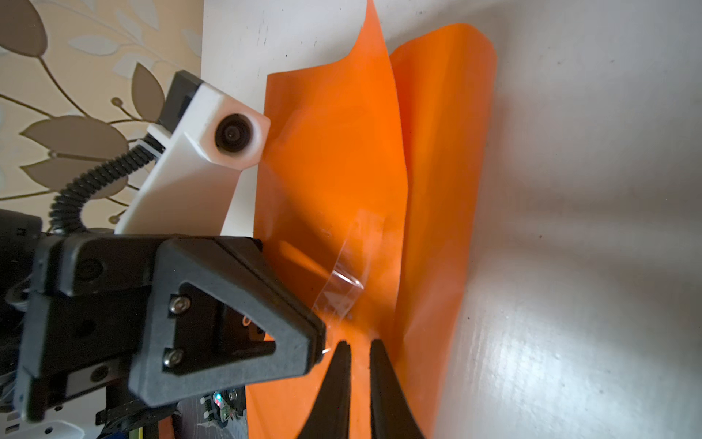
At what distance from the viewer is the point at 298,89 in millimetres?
149

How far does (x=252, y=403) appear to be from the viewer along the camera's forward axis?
17.6cm

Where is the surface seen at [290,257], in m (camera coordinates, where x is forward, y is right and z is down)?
(0.152, -0.042, 0.025)

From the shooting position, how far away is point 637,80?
0.340 feet

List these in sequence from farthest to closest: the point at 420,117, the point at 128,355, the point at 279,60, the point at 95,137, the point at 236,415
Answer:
the point at 95,137 → the point at 236,415 → the point at 279,60 → the point at 128,355 → the point at 420,117

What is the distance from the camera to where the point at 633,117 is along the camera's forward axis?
10.5 cm

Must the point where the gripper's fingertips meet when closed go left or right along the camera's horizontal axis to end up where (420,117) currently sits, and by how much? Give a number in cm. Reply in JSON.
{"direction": "right", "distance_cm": 2.5}

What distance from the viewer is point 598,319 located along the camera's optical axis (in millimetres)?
113

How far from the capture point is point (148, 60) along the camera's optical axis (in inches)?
21.41

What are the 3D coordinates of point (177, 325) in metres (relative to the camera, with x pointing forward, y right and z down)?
(0.113, -0.084, 0.048)

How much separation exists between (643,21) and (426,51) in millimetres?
94

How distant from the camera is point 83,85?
48.1 cm

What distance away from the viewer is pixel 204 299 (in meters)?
0.121

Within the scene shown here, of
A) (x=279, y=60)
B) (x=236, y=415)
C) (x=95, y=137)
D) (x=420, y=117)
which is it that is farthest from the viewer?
(x=95, y=137)

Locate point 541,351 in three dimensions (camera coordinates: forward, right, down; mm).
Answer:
(128, 94, 67)

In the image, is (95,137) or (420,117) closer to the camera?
(420,117)

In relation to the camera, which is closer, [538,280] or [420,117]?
[420,117]

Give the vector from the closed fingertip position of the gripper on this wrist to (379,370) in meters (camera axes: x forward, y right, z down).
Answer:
(-0.018, 0.007, -0.005)

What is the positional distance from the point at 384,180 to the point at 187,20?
2.499ft

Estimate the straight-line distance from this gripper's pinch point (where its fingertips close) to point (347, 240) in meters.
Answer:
0.046

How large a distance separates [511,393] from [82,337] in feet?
0.687

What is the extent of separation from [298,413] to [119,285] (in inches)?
4.34

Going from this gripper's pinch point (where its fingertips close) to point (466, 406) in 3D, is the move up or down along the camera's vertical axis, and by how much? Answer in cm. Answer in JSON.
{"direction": "down", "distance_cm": 6.2}

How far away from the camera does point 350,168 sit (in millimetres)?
118

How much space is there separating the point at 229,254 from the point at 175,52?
691 mm
